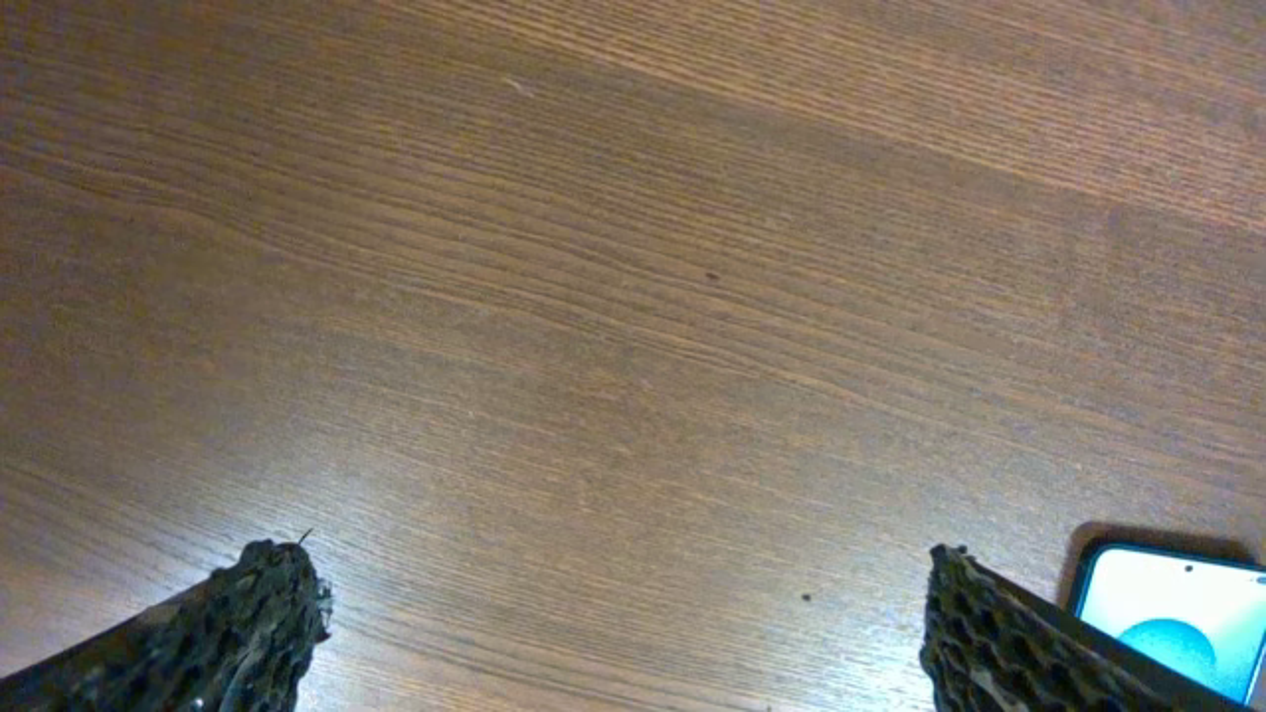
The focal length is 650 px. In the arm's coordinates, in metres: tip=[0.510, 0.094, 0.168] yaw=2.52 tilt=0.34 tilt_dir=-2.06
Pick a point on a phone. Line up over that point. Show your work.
Phone: pixel (1175, 602)
Spot straight below the gripper: (651, 386)
Gap right in the image: about 0.222 m
Gap up in the image: about -0.086 m
Image right, in the arm's axes = (cos(yaw), sin(yaw)) = (cos(2.52), sin(2.52)) = (-0.813, 0.582)
Image up, in the arm's axes = (-sin(yaw), cos(yaw)) = (-0.582, -0.813)
Move = gap right * image right + gap up * image up = 0.222 * (-0.813, 0.582) + (-0.086) * (-0.582, -0.813) = (-0.130, 0.199) m
Goal = tip + move = (0.510, 0.094) + (-0.130, 0.199) = (0.380, 0.293) m
Length of the move = sqrt((-0.130)^2 + 0.199^2) = 0.238 m
Lined up already (within 0.02 m)? 0.238 >= 0.02, so no
